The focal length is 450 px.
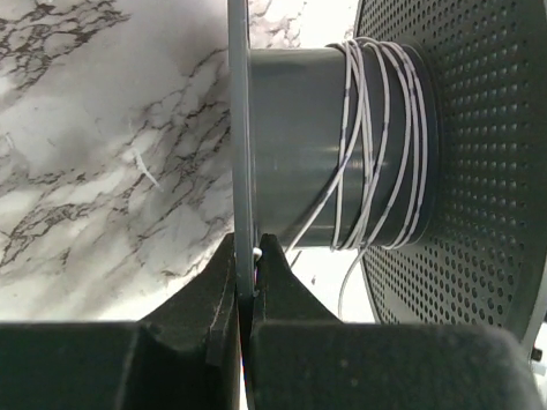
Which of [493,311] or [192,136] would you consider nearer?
[493,311]

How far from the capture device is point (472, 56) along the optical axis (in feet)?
0.405

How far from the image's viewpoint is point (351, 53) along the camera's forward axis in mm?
155

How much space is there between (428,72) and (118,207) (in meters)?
0.154

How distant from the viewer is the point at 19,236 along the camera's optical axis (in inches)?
7.36

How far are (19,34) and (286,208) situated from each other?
126 millimetres

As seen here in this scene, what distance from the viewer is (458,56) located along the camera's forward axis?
13.2 cm

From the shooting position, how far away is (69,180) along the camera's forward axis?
0.200 m

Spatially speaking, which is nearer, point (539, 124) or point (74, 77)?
point (539, 124)

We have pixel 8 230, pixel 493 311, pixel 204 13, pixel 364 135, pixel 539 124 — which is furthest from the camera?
pixel 204 13

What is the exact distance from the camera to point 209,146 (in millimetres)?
264

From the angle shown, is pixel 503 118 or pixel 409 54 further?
pixel 409 54

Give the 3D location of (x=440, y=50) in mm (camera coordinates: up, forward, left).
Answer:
(50, 142, -53)

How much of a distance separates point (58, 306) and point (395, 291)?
149mm

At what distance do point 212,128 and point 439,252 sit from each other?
15.8 cm

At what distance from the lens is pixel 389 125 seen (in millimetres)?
145

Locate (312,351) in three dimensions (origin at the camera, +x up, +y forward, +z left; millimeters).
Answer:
(-10, 32, -3)

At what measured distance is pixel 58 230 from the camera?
200 mm

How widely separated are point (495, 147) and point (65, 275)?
0.603ft

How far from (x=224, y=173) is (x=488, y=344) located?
25.1 centimetres

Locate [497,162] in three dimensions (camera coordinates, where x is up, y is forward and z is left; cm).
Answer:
(1.1, 11.2, -5.6)

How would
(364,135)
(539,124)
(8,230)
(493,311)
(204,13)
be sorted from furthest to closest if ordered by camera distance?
(204,13) > (8,230) > (364,135) > (493,311) > (539,124)

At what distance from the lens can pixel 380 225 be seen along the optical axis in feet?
0.507
